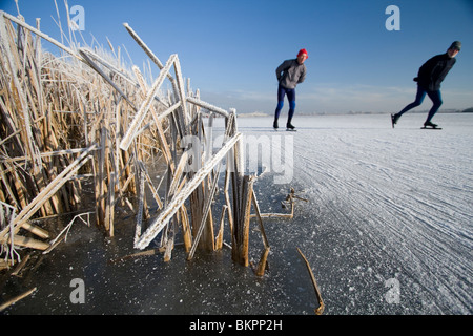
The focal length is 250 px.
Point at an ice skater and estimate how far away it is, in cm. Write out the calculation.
Location: (431, 83)
Endpoints: (393, 127), (455, 41)
Size in pixels = √((455 - 393)² + (127 - 41)²) = 106 px
Physical size ≈ 202.2 cm
Depth = focal length × physical size / size in pixels = 250 × 202.2 / 106 = 476.9 cm
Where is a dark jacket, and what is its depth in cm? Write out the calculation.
Location: (434, 71)
Endpoints: (420, 86), (449, 57)
Size in pixels = √((449 - 420)² + (86 - 57)²) = 41 px
Physical size ≈ 77.6 cm
Depth = focal length × physical size / size in pixels = 250 × 77.6 / 41 = 473.2 cm
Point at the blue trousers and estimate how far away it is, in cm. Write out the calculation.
Location: (420, 100)
Endpoints: (397, 113), (440, 98)
Size in pixels = √((440 - 397)² + (113 - 98)²) = 46 px
Physical size ≈ 89.0 cm
Depth = focal length × physical size / size in pixels = 250 × 89.0 / 46 = 483.7 cm
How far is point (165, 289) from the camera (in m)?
1.641
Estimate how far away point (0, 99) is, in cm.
188.3
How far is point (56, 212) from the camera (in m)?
2.228
